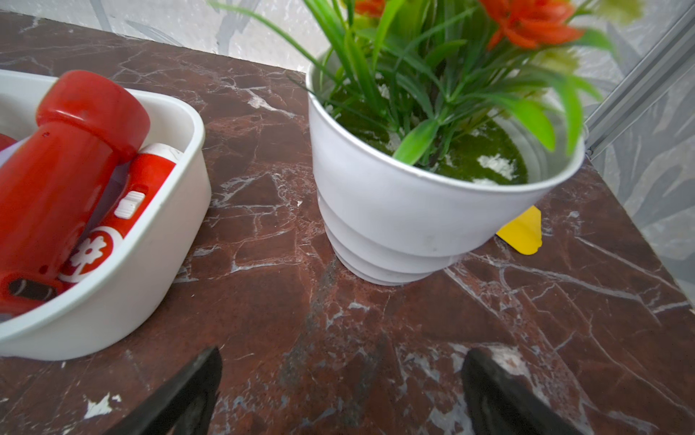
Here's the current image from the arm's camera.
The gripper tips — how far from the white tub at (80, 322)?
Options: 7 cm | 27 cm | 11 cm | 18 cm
11 cm

